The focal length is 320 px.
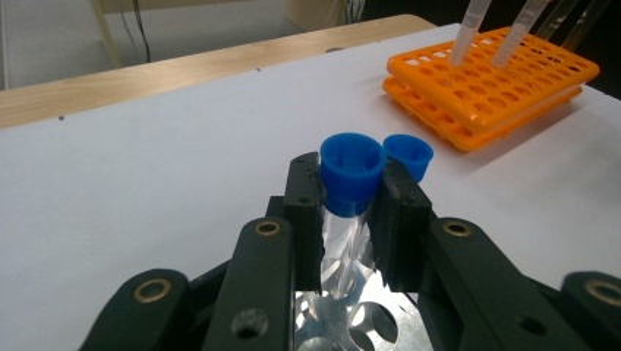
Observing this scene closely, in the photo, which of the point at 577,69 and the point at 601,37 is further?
the point at 601,37

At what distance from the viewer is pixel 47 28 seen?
1785mm

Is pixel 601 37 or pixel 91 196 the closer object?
pixel 91 196

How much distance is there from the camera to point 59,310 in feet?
0.571

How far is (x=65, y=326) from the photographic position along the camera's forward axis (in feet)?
0.554

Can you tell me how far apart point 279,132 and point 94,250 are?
172 millimetres

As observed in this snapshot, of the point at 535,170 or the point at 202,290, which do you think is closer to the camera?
the point at 202,290

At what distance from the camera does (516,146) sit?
1.068ft

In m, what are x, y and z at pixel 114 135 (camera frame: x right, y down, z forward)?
(-0.169, -0.035, 0.274)

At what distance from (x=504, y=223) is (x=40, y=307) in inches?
12.47

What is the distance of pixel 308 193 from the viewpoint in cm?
8.3

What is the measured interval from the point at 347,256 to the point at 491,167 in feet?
0.841

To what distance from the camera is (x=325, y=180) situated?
9.3 centimetres

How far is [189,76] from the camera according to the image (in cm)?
38.3

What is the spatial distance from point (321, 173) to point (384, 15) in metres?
1.514

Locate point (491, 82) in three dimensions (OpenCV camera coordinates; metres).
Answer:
(0.181, -0.093, 0.316)

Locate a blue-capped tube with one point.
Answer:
[353, 171]

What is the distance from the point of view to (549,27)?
1.138 feet
